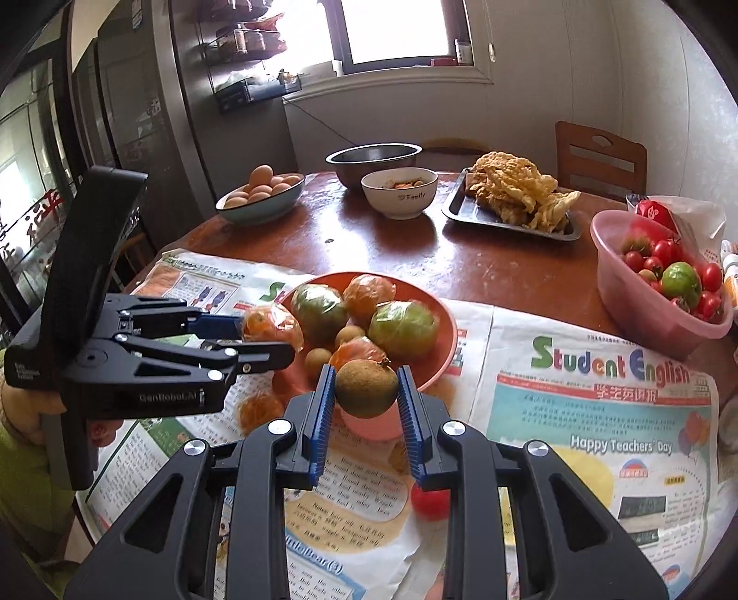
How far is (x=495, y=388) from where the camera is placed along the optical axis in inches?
7.24

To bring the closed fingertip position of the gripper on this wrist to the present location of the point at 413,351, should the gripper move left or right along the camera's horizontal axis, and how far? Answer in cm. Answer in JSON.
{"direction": "right", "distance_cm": 3.2}

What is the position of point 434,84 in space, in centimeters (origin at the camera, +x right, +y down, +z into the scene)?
(27.1, -87.6, 84.9)

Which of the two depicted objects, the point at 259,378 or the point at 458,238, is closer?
the point at 259,378

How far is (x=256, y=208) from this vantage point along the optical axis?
436 mm

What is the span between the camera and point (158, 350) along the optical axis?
110 millimetres

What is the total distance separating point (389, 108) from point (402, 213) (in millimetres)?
896

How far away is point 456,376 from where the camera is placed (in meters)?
0.198

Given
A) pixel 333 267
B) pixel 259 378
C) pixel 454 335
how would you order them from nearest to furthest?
pixel 454 335 < pixel 259 378 < pixel 333 267

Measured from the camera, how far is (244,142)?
85.9cm

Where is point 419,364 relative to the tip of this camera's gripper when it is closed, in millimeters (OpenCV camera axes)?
(38, 7, 75)

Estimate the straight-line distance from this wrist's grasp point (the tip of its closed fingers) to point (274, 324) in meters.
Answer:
0.081

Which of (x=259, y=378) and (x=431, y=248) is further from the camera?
(x=431, y=248)

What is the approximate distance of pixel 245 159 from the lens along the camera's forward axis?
2.921 ft

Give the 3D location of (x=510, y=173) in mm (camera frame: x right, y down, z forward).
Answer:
(203, -185, 330)

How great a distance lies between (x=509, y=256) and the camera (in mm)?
303

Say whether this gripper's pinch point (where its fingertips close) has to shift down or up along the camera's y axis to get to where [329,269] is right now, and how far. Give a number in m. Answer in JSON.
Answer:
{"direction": "up", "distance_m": 0.078}

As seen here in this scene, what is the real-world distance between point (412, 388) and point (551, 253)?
1.017ft

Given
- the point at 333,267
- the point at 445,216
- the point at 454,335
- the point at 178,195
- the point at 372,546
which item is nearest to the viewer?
the point at 372,546

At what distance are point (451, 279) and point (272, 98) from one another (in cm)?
98.1

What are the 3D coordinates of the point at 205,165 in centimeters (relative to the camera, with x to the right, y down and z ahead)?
(-51.8, -45.2, 73.0)

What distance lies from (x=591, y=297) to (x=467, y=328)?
15.8 centimetres

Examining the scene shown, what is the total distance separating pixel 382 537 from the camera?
121 mm

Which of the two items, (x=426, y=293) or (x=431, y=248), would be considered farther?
(x=431, y=248)

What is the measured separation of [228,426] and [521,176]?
448 mm

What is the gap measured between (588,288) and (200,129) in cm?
102.9

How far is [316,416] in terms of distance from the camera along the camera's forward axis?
85 mm
